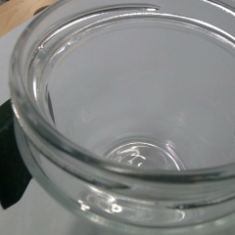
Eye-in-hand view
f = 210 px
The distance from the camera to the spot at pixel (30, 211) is 14.7 cm.
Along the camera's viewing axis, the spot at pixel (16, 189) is 7.8 cm out.
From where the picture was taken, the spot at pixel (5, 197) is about 7.7 cm away.
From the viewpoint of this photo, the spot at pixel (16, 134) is 7.7 cm away.
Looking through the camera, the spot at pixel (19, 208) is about 14.9 cm away.
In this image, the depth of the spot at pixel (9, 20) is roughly 33.1 cm.
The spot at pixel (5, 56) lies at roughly 24.5 cm from the camera.
